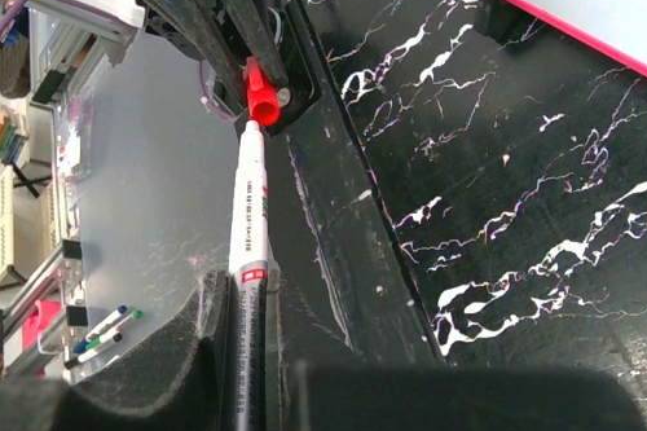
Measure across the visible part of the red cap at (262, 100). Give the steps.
Actual size ≈ 2.4 cm
Edges: (258, 64), (266, 125)
Apparent size = √((266 - 258)² + (125 - 64)²) = 62 px
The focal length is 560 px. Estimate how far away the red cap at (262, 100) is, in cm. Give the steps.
Depth = focal length × actual size / apparent size = 560 × 2.4 / 62 = 21.7 cm
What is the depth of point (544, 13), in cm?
33.4
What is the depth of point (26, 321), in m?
0.929
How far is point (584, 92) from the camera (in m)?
0.336
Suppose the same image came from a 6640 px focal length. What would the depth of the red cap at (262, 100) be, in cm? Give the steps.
Depth = focal length × actual size / apparent size = 6640 × 2.4 / 62 = 257.0 cm
